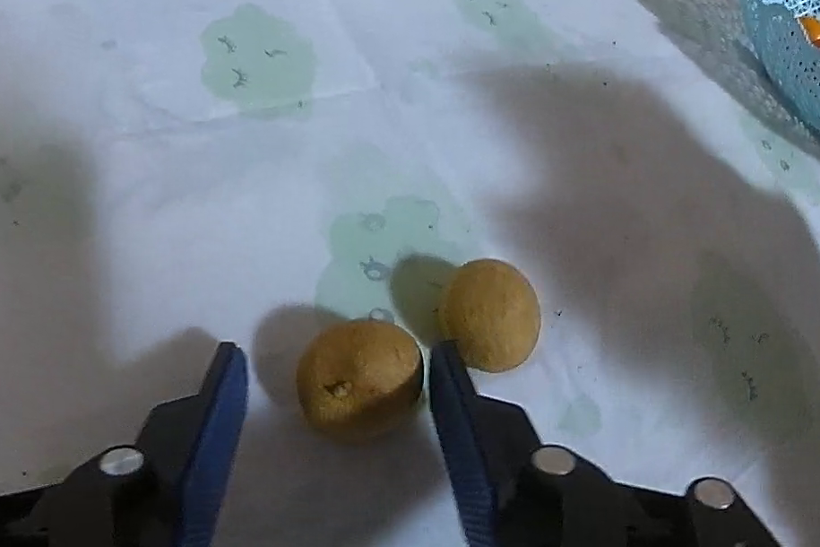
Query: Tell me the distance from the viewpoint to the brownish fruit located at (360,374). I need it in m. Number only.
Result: 0.108
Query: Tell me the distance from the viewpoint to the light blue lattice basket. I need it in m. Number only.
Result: 0.205
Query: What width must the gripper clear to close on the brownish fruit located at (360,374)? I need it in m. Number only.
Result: 0.027
